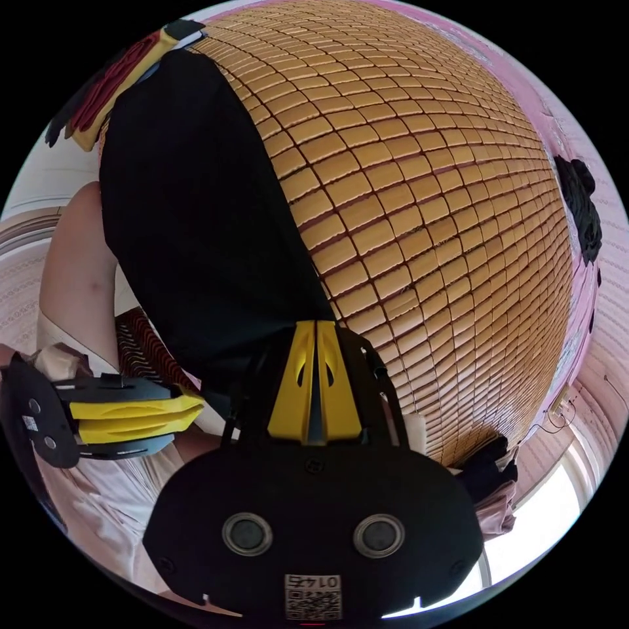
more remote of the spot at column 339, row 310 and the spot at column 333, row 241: the spot at column 339, row 310
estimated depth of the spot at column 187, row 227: 138mm
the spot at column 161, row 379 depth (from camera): 348mm
